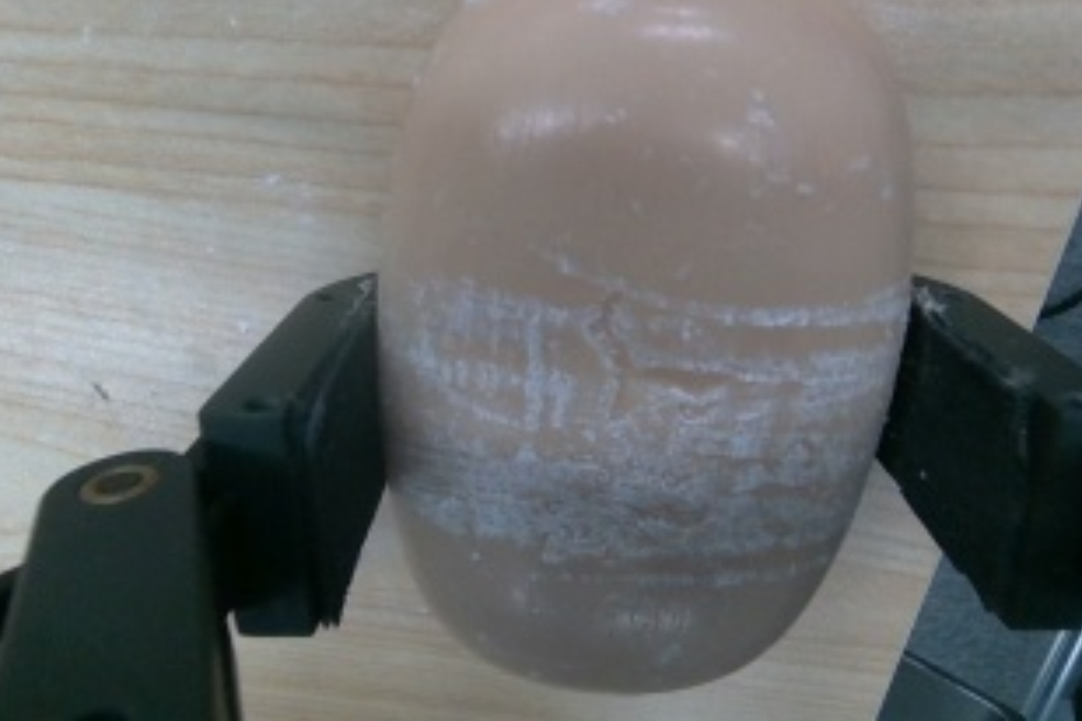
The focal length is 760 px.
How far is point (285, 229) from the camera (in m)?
0.099
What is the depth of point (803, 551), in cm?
8.0
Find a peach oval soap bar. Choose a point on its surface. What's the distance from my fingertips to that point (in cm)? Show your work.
Where the fingertips would meet: at (650, 344), depth ≈ 11.2 cm
Peach oval soap bar: at (646, 274), depth ≈ 7.0 cm
Ahead = object depth - fingertip depth = 7.0 - 11.2 = -4.2 cm
Right of the fingertips ≈ -0.4 cm
Down from the fingertips ≈ -0.9 cm
Total distance = √(ahead² + right² + down²) = √((-4.2)² + (-0.4)² + (-0.9)²) = 4.3 cm
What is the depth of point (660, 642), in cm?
8.1
